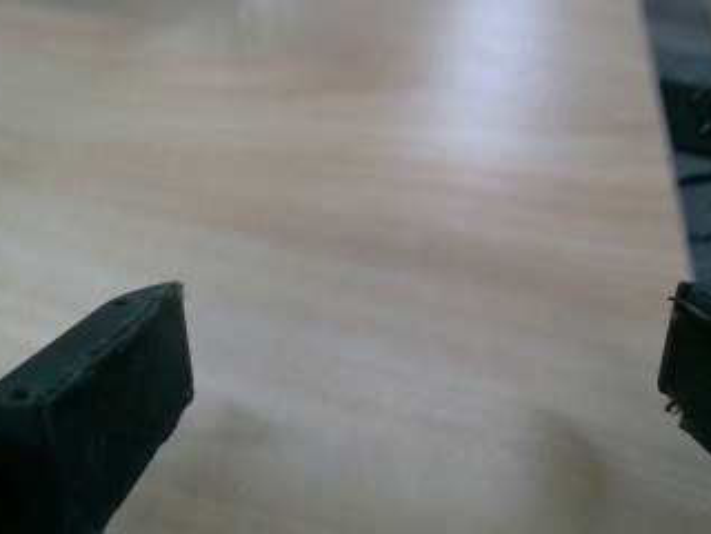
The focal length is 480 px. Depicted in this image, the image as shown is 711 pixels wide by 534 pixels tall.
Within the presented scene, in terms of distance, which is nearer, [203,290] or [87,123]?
[203,290]

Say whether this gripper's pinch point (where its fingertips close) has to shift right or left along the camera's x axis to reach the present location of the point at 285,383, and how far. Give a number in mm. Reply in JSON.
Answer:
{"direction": "left", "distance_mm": 32}

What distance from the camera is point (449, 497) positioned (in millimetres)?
100

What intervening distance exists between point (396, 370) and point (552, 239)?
0.063 m

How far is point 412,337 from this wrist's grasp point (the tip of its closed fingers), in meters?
0.015

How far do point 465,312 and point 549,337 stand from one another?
2.2 cm

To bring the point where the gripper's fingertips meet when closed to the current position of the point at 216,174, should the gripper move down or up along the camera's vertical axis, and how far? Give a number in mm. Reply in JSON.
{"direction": "up", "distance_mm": 35}

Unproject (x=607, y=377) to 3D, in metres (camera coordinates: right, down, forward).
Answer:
(0.062, 0.027, 0.115)

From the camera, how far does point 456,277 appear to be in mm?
131

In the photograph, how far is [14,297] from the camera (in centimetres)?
12.6

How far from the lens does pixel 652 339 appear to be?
4.77 inches

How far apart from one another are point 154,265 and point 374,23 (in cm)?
13.8

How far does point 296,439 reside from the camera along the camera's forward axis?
0.350ft

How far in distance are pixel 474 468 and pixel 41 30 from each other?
0.218m

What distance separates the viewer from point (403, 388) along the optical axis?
11.4 centimetres

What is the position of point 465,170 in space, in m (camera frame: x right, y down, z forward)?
(0.036, -0.031, 0.154)

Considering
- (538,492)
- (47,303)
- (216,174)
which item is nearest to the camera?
(538,492)

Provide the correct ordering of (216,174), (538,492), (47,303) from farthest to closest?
1. (216,174)
2. (47,303)
3. (538,492)

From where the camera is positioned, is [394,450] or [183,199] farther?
[183,199]

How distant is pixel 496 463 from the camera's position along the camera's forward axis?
104 millimetres

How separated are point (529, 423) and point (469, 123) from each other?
0.343 ft

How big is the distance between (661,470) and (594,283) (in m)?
0.049

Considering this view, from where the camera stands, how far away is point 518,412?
0.110m

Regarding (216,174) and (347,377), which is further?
(216,174)

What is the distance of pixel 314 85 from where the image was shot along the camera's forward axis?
177 millimetres

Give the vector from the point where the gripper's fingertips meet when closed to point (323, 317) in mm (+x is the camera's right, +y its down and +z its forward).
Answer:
(-23, 6, 12)

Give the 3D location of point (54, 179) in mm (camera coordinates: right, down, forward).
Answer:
(-89, -26, 149)
